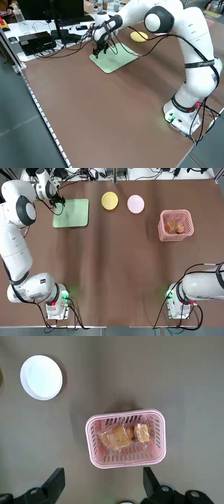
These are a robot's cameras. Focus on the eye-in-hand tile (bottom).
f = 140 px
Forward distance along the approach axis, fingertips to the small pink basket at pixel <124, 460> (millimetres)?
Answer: ~329 mm
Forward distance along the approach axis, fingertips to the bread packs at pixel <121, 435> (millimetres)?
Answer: ~341 mm
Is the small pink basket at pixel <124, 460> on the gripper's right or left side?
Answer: right
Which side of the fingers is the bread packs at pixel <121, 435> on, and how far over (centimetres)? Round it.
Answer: right 4 cm
